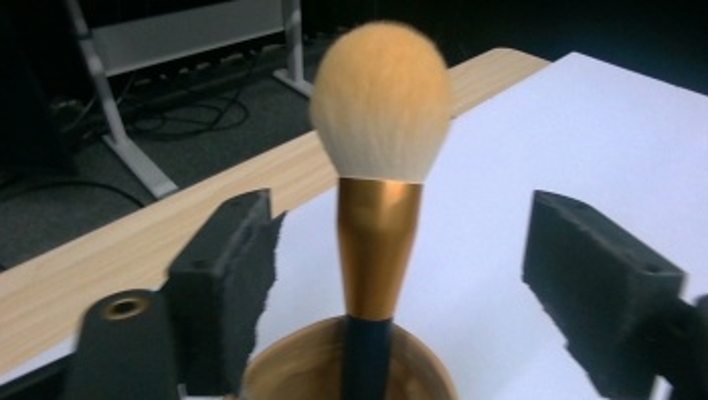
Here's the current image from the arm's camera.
Please verify whether the lens is less than 0.08 m from the dark handle at (365, 378). Answer in JSON.
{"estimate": false}
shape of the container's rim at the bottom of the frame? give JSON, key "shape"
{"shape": "round"}
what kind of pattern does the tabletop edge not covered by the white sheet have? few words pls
light wood grain
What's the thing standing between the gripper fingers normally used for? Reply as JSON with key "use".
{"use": "applying makeup powder"}
How far is point (607, 106) away from point (126, 136) in metres? Roughly is fine. Answer in JSON.
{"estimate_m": 1.51}
Can you estimate how far the dark handle at (365, 378) is from point (664, 225) in metres? Roughly is fine. Answer in JSON.
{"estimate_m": 0.29}
